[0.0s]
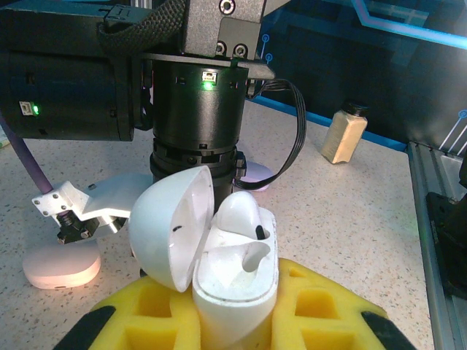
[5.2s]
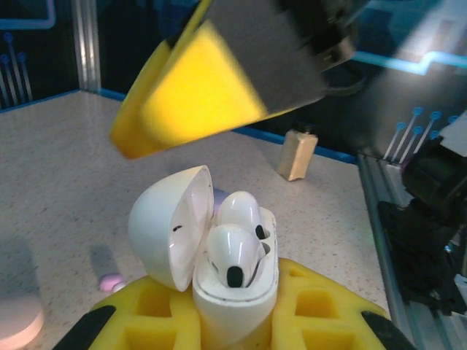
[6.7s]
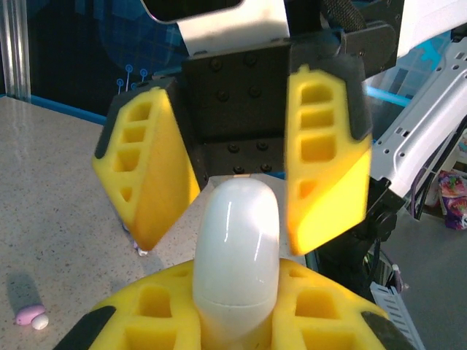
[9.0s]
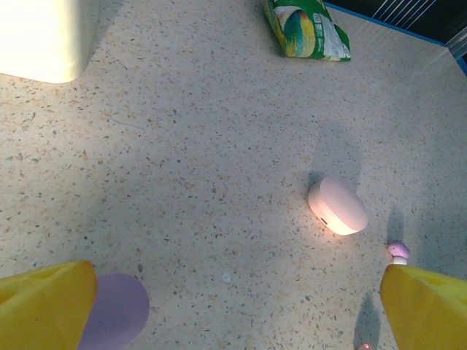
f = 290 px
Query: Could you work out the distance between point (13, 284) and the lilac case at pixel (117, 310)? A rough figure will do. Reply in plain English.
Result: About 100mm.
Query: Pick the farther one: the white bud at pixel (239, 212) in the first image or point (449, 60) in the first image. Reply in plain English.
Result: Probably point (449, 60) in the first image.
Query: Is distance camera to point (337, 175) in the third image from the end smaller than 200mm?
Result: no
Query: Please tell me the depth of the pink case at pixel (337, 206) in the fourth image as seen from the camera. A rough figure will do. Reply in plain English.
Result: About 257mm from the camera.
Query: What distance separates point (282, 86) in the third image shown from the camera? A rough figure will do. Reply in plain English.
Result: I'd estimate 130mm.
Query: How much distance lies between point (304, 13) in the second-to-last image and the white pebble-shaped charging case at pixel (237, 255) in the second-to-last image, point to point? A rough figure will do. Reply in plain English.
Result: Roughly 194mm.
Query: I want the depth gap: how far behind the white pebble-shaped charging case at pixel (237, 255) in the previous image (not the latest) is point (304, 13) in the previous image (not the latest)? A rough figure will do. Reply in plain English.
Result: About 136mm further away.
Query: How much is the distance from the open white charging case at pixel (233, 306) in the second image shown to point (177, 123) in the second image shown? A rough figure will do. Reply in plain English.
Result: About 60mm, straight-line.
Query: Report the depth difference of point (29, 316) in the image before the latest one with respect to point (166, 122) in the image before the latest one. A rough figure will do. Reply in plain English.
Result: It's 125mm deeper.
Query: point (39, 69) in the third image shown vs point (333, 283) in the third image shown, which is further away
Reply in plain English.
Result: Point (39, 69) in the third image shown, it's more distant.
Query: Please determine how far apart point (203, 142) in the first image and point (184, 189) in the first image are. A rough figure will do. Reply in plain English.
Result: 98mm or so.
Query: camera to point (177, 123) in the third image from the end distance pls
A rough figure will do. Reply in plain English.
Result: 94mm.
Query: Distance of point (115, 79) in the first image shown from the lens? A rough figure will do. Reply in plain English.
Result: It's roughly 139mm from the lens.
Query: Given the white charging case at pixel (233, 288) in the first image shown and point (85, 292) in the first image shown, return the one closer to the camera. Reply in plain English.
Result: The nearer one is the white charging case at pixel (233, 288) in the first image shown.
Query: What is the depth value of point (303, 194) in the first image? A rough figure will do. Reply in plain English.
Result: Looks like 410mm.
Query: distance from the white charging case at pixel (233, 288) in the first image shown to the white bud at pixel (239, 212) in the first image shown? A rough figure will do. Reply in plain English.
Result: roughly 24mm
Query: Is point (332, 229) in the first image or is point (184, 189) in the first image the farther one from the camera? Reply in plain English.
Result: My answer is point (332, 229) in the first image.
